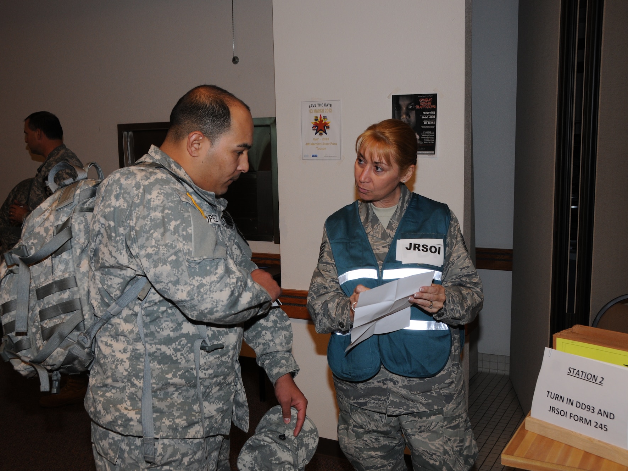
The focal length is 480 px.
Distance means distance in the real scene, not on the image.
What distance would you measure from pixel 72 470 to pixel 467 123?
9.54ft

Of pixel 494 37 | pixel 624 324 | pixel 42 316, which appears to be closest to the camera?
pixel 42 316

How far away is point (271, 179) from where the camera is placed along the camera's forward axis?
13.3 ft

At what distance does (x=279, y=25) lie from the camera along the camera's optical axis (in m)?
2.71

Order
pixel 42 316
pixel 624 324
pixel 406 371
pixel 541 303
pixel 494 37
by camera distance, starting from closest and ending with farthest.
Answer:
pixel 42 316 < pixel 406 371 < pixel 624 324 < pixel 541 303 < pixel 494 37

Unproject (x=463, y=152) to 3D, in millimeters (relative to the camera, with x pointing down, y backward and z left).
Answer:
(-414, -2422, -750)

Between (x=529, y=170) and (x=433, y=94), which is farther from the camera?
(x=529, y=170)

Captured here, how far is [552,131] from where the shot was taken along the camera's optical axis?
2.65 metres

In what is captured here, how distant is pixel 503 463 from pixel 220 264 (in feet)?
2.90

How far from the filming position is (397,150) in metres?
1.76

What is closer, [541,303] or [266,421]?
[266,421]

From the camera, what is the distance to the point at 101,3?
176 inches

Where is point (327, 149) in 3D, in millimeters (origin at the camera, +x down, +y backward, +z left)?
(-475, -2691, -73)

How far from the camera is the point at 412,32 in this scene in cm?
242

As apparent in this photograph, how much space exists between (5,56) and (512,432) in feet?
19.1

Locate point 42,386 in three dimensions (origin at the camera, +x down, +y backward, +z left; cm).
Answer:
(44, -143, 80)

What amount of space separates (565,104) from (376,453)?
1.99 metres

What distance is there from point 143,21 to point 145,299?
12.3 ft

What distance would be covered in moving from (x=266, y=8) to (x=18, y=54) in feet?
9.52

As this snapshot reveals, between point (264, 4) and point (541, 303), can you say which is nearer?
point (541, 303)

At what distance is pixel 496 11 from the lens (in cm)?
376

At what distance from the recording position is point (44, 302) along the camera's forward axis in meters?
1.39

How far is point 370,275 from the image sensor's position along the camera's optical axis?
5.84 feet
